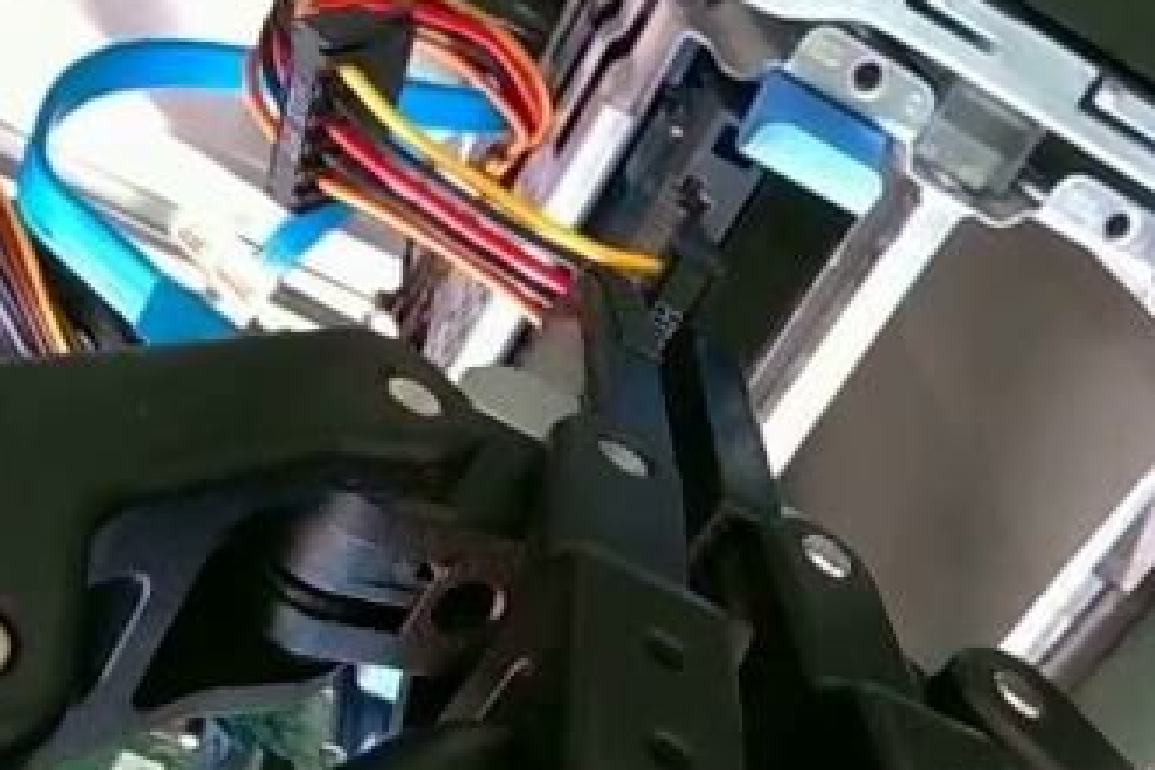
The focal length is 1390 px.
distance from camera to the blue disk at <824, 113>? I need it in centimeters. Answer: approximately 15.6 centimeters
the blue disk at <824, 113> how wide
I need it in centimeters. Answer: approximately 1.1 centimeters
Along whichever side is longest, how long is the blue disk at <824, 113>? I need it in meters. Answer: approximately 0.017 meters
